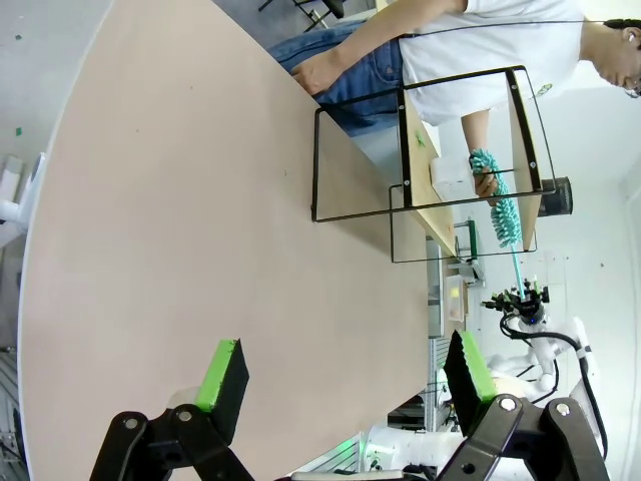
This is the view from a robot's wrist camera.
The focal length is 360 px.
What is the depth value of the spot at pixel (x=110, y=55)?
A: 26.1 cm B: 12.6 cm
A: 26.1 cm
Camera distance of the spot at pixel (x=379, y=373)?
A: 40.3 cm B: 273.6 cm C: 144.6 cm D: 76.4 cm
D: 76.4 cm
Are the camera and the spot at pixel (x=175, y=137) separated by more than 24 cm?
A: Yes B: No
A: Yes
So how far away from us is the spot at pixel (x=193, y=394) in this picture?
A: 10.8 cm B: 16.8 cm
A: 10.8 cm
